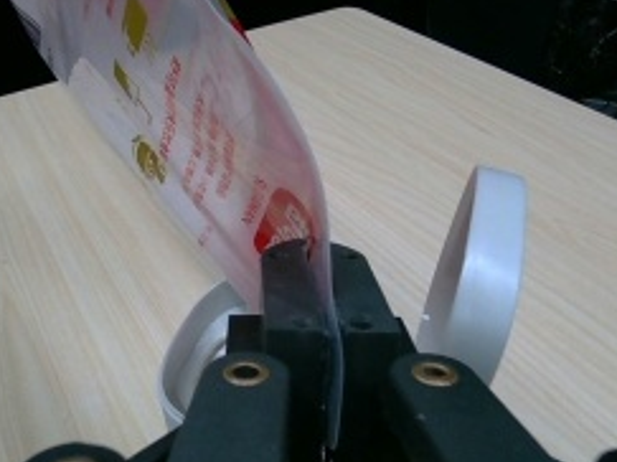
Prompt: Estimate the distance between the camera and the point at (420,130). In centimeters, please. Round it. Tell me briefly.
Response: Roughly 51 centimetres.

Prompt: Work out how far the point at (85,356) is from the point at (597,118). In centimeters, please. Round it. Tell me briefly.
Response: Estimated: 49 centimetres.

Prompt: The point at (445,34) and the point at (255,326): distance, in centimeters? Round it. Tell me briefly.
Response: Just about 165 centimetres.

